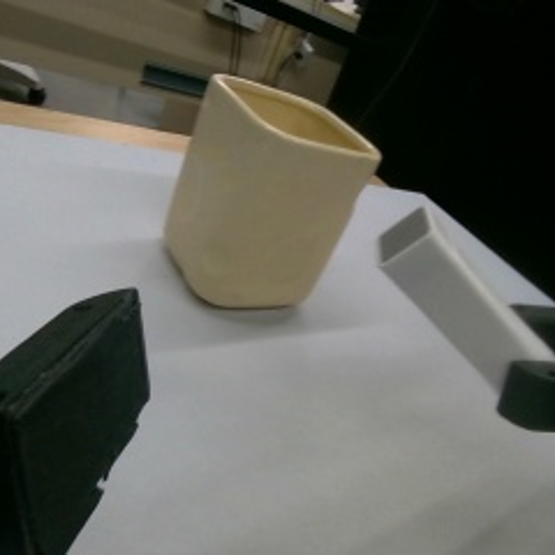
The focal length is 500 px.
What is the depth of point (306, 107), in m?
0.312
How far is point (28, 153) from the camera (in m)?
0.339
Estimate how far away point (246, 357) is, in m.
0.266
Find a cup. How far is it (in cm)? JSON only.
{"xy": [280, 163], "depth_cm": 23.6}
